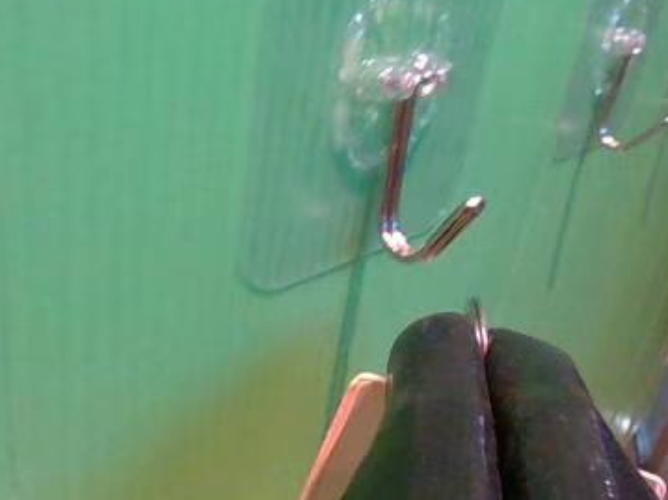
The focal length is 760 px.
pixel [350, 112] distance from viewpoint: 0.110 m
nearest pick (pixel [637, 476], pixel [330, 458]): pixel [637, 476]
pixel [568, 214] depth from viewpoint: 0.215 m
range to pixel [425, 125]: 0.127 m
